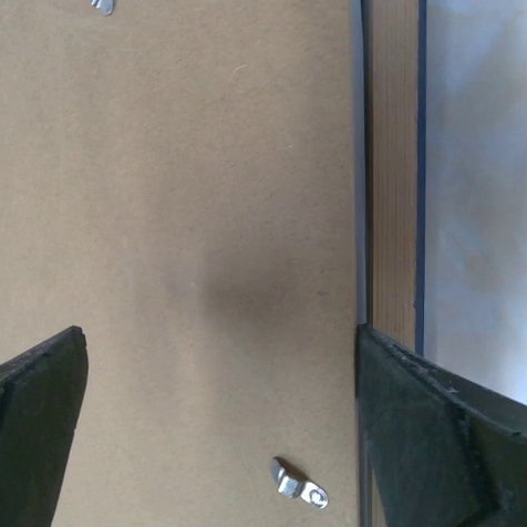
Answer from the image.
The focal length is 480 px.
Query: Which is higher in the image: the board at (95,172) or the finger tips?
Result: In the image, the board at (95,172) appears higher than the finger tips.
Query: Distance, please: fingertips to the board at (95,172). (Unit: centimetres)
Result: It's 12.5 centimetres.
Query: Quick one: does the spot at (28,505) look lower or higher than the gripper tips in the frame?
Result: In the frame, the spot at (28,505) appears lower than the gripper tips.
